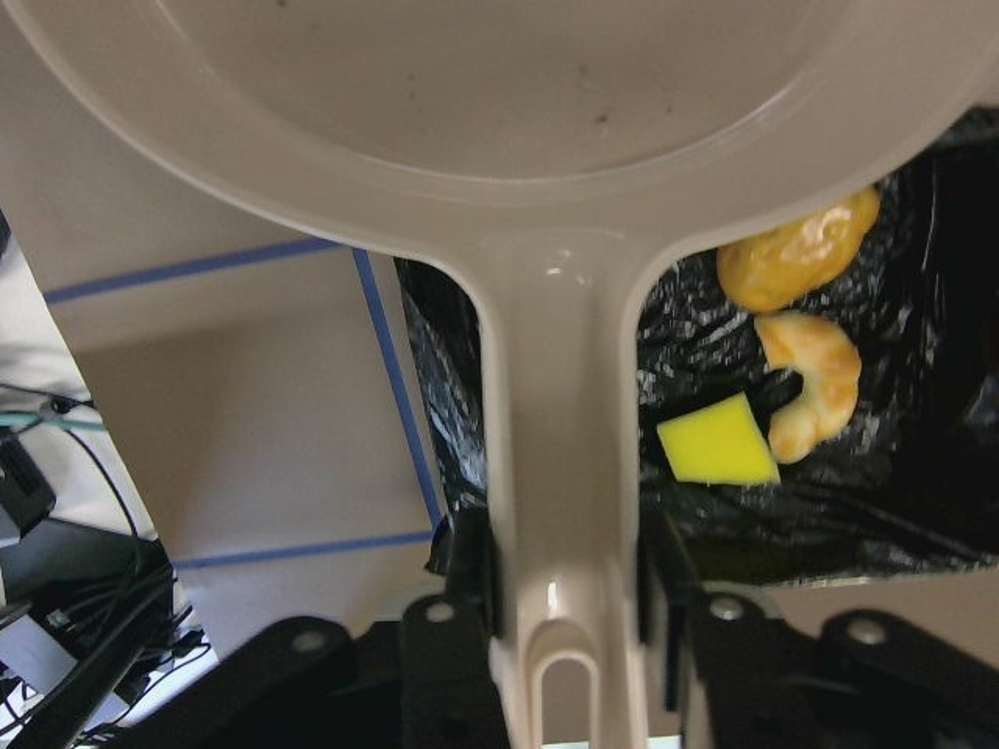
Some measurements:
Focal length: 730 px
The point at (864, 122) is 29 cm above the table.
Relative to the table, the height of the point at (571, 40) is 26 cm.
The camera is 46 cm above the table.
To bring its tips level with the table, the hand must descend 33 cm.
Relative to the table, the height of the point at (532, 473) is 34 cm.
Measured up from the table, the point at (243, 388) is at 0 cm.
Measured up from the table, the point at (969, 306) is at 6 cm.
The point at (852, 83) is 27 cm above the table.
